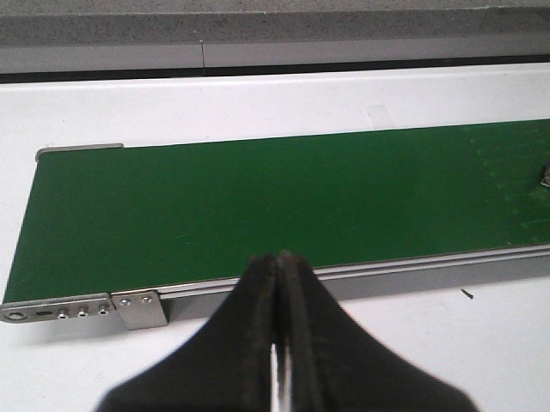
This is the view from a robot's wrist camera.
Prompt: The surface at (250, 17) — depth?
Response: Depth: 52.0 cm.

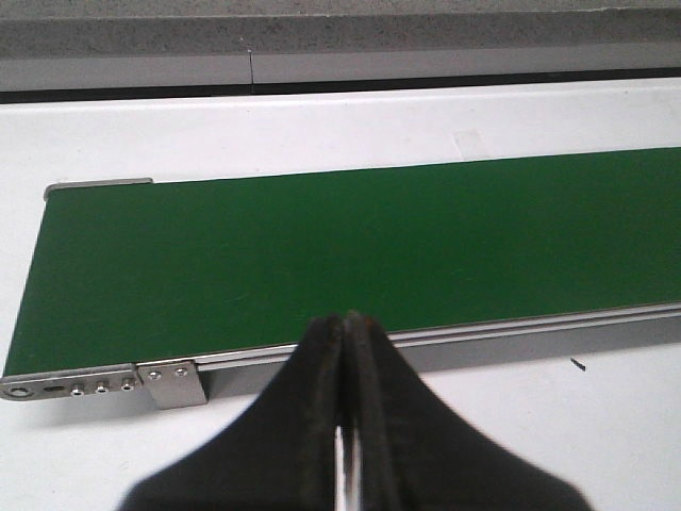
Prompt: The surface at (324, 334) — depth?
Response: Depth: 10.2 cm.

